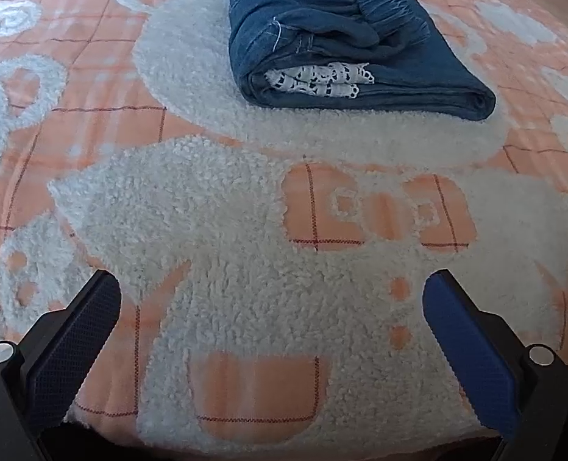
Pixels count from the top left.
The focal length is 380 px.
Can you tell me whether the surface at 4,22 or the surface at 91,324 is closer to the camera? the surface at 91,324
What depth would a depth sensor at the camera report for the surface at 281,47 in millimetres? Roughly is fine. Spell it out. one hundred eighty-four millimetres
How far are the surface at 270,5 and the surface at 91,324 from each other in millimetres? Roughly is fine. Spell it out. one hundred ninety millimetres
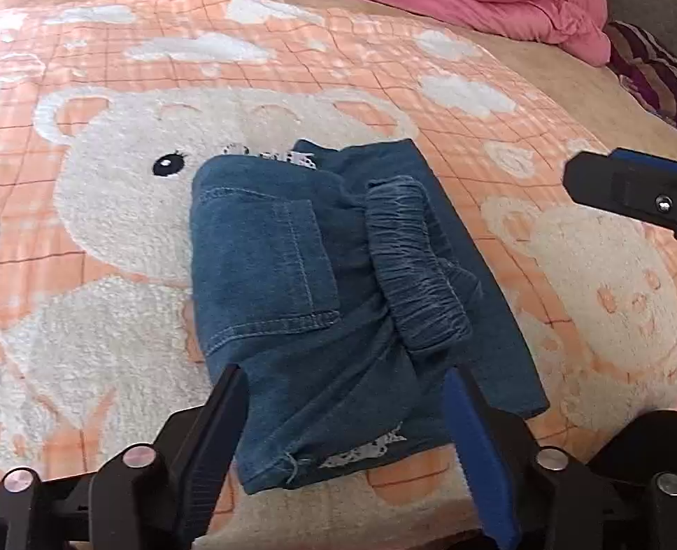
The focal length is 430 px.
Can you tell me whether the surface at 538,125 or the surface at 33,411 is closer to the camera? the surface at 33,411
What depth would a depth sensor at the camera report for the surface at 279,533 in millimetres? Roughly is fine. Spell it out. one hundred ninety-seven millimetres
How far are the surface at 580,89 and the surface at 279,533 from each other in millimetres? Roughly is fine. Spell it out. eight hundred ninety-six millimetres
